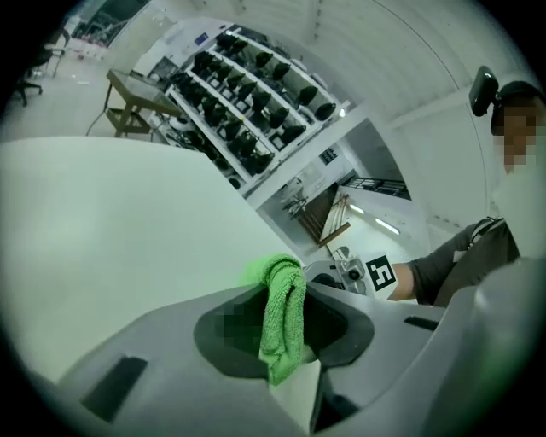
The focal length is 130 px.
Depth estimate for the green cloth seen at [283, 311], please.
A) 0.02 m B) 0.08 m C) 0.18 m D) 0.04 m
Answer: B
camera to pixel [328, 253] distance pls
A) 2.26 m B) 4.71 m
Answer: B
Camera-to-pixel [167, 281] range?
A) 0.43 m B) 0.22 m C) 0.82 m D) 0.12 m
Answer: D
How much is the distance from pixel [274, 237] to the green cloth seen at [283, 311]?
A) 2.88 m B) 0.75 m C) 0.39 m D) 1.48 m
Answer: C
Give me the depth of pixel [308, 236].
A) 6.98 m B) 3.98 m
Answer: B
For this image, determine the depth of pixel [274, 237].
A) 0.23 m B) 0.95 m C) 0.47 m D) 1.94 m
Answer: C
